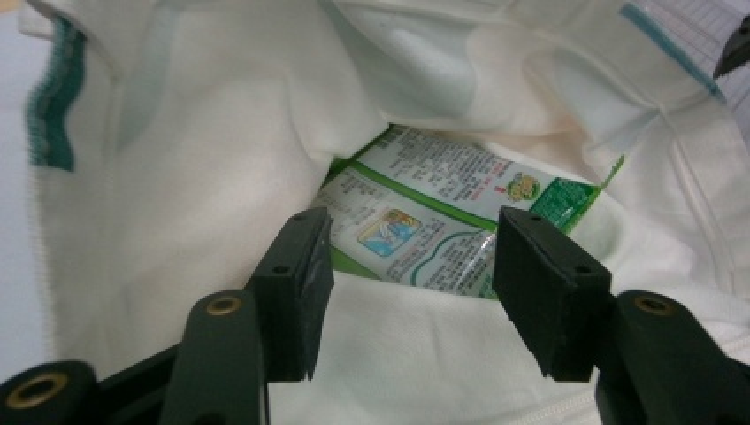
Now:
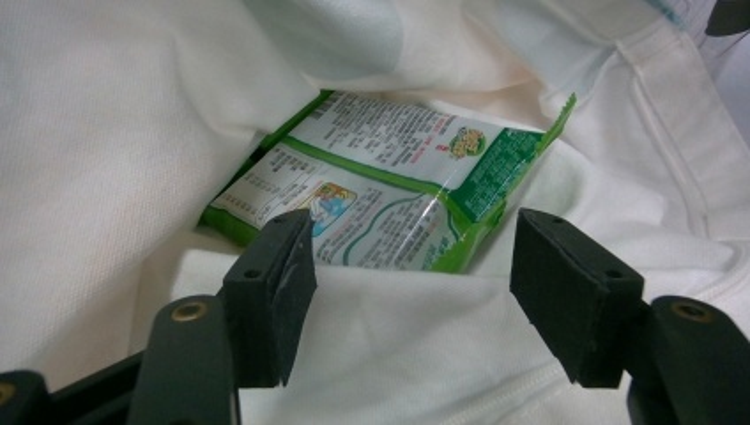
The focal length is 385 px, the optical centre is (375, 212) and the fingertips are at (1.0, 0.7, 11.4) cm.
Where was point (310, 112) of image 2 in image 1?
[376, 141]
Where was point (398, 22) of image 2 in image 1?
[473, 77]
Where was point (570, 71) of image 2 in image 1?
[615, 128]
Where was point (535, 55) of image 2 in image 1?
[585, 111]
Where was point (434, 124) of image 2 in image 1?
[492, 167]
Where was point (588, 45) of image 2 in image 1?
[633, 105]
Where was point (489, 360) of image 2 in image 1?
[533, 380]
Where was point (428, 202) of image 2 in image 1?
[487, 237]
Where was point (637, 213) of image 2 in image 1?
[668, 263]
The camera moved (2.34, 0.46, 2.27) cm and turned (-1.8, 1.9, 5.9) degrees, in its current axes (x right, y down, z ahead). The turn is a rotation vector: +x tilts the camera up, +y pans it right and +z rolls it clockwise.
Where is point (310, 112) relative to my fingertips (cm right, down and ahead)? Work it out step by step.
Same point in image 1: (376, 141)
Lens distortion: small
Without the rotation = (376, 141) rotated by (1.8, -1.9, -5.9) degrees = (355, 129)
Shift in x = 355 - 310 = 45 px
Pixels from centre = 355 - 375 = -20 px
Depth = (focal length * move right - pixels from centre * move ahead) / shift = (385 * 2.34 - (-20) * 2.27) / 45 = (900.9 - (-45.4)) / 45 = 946.3 / 45 = 21.0 cm
Right of the camera = (x - centre x) * depth / focal length = (310 - 375) * 21.0 / 385 = -3.5 cm
Down from the camera = (y - centre y) * depth / focal length = (112 - 212) * 21.0 / 385 = -5.5 cm
Offset = (right, down, depth) - fingertips = (-3.5, -5.5, 21.0) - (1.0, 0.7, 11.4) = (-4.5, -6.2, 9.6) cm
Would the fingertips close on that exact spot? no
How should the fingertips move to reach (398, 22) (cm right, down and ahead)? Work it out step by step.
Same point in image 1: (473, 77)
Lens distortion: small
Without the rotation = (473, 77) rotated by (1.8, -1.9, -5.9) degrees = (446, 56)
Shift in x = 446 - 398 = 48 px
Pixels from centre = 446 - 375 = 71 px
Depth = (focal length * move right - pixels from centre * move ahead) / shift = (385 * 2.34 - 71 * 2.27) / 48 = (900.9 - 161.17) / 48 = 739.73 / 48 = 15.4 cm
Right of the camera = (x - centre x) * depth / focal length = (398 - 375) * 15.4 / 385 = 0.9 cm
Down from the camera = (y - centre y) * depth / focal length = (22 - 212) * 15.4 / 385 = -7.6 cm
Offset = (right, down, depth) - fingertips = (0.9, -7.6, 15.4) - (1.0, 0.7, 11.4) = (-0.1, -8.3, 4.0) cm
Would the fingertips close on that exact spot? no
